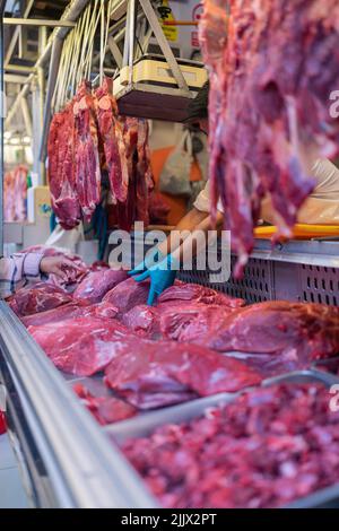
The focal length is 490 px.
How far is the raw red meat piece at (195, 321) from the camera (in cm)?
196.9
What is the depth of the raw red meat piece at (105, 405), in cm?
128.4
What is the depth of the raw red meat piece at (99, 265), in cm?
367.2
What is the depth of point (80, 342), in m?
1.789
